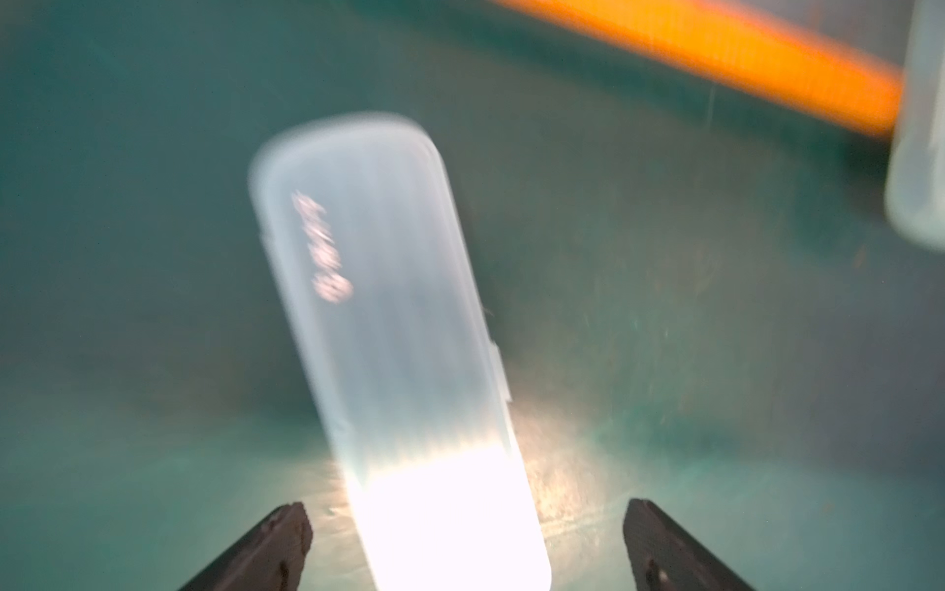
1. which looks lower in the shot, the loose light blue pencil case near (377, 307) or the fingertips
The fingertips.
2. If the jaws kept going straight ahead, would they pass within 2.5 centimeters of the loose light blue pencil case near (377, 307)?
No.
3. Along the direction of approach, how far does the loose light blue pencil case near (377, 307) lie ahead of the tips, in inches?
2.9 inches.
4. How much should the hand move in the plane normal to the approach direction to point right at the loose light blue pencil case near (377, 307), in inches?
Left: 1.6 inches and up: 1.0 inches.
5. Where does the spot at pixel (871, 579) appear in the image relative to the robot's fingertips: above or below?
Below.
